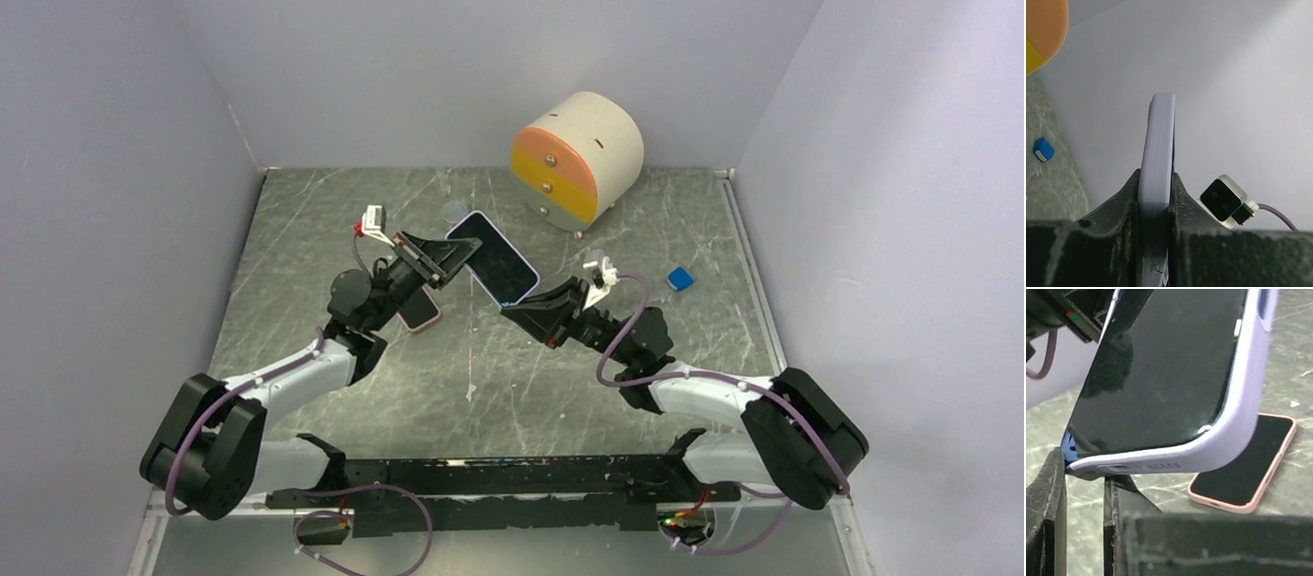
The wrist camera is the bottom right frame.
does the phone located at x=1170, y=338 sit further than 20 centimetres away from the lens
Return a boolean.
false
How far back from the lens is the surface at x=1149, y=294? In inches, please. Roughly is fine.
around 6 inches
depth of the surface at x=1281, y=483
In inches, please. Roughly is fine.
around 17 inches
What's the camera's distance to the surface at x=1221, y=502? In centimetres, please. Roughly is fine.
around 42 centimetres
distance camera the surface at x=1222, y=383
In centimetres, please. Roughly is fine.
around 10 centimetres
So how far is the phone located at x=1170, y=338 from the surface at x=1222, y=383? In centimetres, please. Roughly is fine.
around 3 centimetres
